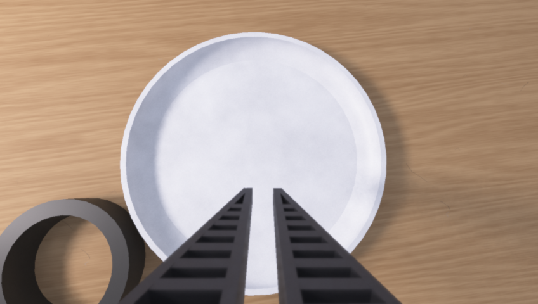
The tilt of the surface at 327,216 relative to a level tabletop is 0°.
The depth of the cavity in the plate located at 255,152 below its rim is 15 mm.
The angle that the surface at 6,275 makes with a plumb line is 0°.
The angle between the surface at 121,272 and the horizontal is 0°.
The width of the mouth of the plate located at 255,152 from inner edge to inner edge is 204 mm.
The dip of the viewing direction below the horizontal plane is 81°.
